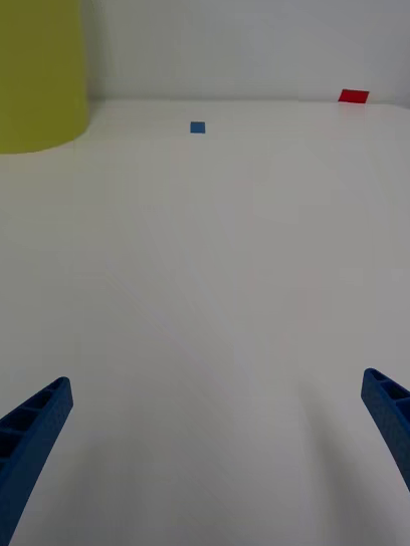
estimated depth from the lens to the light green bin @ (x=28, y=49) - 38.0 cm
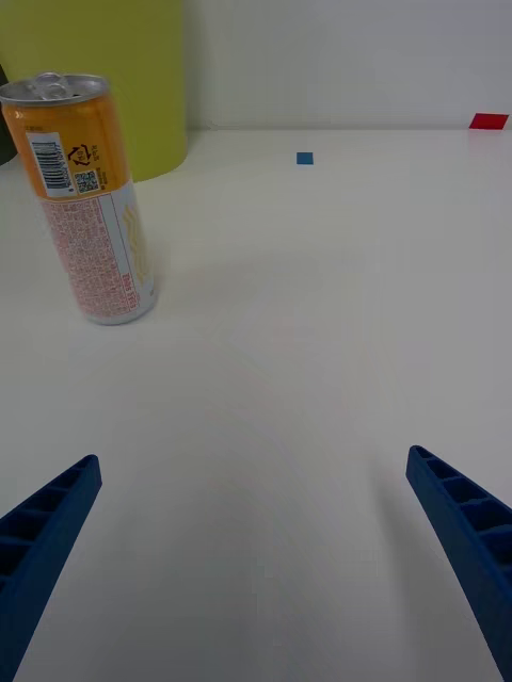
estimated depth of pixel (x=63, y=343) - 26.4 cm
